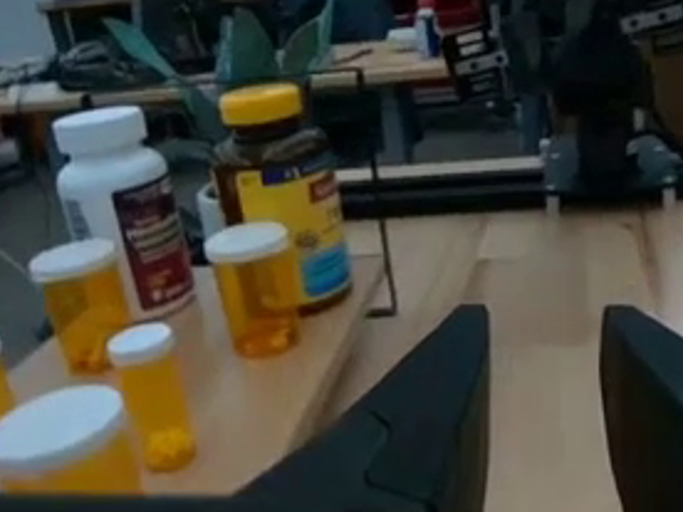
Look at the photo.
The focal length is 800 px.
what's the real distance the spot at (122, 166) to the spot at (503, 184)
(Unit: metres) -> ~0.418 metres
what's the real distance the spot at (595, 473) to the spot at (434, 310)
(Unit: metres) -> ~0.224 metres
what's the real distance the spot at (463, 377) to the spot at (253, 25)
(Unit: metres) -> ~0.588 metres
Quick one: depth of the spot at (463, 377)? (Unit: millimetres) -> ~81 millimetres
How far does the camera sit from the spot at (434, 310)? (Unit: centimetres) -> ~59.0 centimetres
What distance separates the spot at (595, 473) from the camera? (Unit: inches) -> ~15.1 inches
